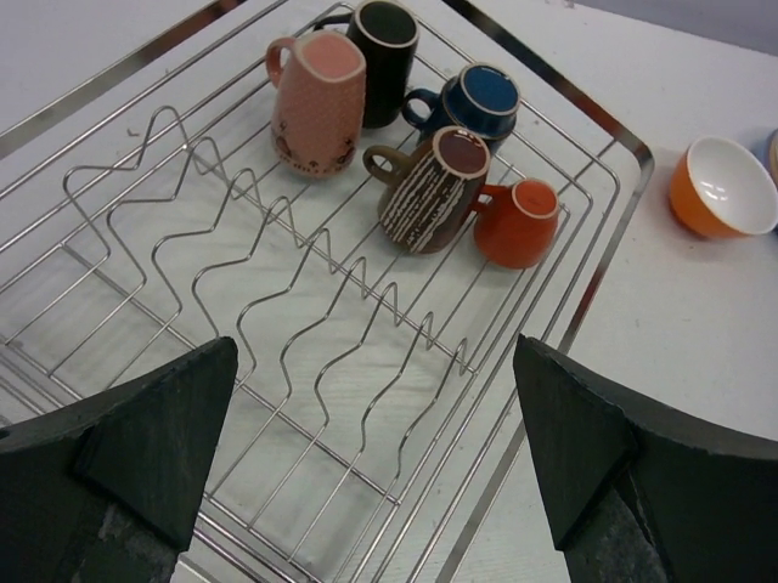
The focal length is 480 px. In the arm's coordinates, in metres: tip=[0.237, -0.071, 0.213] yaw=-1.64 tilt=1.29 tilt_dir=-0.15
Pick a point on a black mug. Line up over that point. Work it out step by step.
Black mug: at (384, 30)
Where the gripper would land: (301, 449)
Offset right in the image ≈ 0.024 m
Offset up in the image ≈ 0.273 m
Image right, in the arm's axes = (cos(yaw), sin(yaw)) = (cos(-1.64), sin(-1.64)) = (-0.069, -0.998)
Image up, in the arm's axes = (-sin(yaw), cos(yaw)) = (0.998, -0.069)
Move = offset right × image right + offset up × image up = 0.024 × (-0.069, -0.998) + 0.273 × (0.998, -0.069) = (0.271, -0.043) m
Goal = tip + move = (0.237, -0.071) + (0.271, -0.043) = (0.508, -0.114) m
Distance to move = √(0.271² + (-0.043)²) = 0.274 m
Lined up already (within 0.02 m)? 0.274 ≥ 0.02, so no
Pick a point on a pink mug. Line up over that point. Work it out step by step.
Pink mug: at (320, 103)
Where the gripper would land: (301, 449)
Offset right in the image ≈ -0.016 m (measured parallel to the ground, though from here the point appears right of the landing spot)
Offset up in the image ≈ 0.202 m
Image right, in the arm's axes = (cos(yaw), sin(yaw)) = (cos(-1.64), sin(-1.64)) = (-0.069, -0.998)
Image up, in the arm's axes = (-sin(yaw), cos(yaw)) = (0.998, -0.069)
Move = offset right × image right + offset up × image up = -0.016 × (-0.069, -0.998) + 0.202 × (0.998, -0.069) = (0.203, 0.002) m
Goal = tip + move = (0.237, -0.071) + (0.203, 0.002) = (0.440, -0.069) m
Distance to move = √(0.203² + 0.002²) = 0.203 m
Lined up already (within 0.02 m)? 0.203 ≥ 0.02, so no
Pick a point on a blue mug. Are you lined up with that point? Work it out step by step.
Blue mug: at (479, 100)
Where the gripper would land: (301, 449)
Offset right in the image ≈ 0.096 m
Offset up in the image ≈ 0.231 m
Image right, in the arm's axes = (cos(yaw), sin(yaw)) = (cos(-1.64), sin(-1.64)) = (-0.069, -0.998)
Image up, in the arm's axes = (-sin(yaw), cos(yaw)) = (0.998, -0.069)
Move = offset right × image right + offset up × image up = 0.096 × (-0.069, -0.998) + 0.231 × (0.998, -0.069) = (0.224, -0.112) m
Goal = tip + move = (0.237, -0.071) + (0.224, -0.112) = (0.461, -0.183) m
Distance to move = √(0.224² + (-0.112)²) = 0.250 m
Lined up (within 0.02 m)? 0.250 ≥ 0.02, so no
